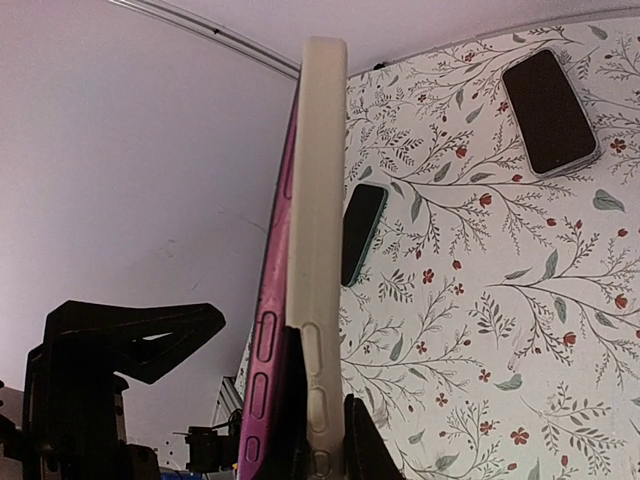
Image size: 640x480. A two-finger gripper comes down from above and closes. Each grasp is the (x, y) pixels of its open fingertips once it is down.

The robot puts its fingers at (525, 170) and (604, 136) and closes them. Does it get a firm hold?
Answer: No

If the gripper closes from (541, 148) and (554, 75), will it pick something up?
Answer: No

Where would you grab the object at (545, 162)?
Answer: [[512, 127], [584, 92]]

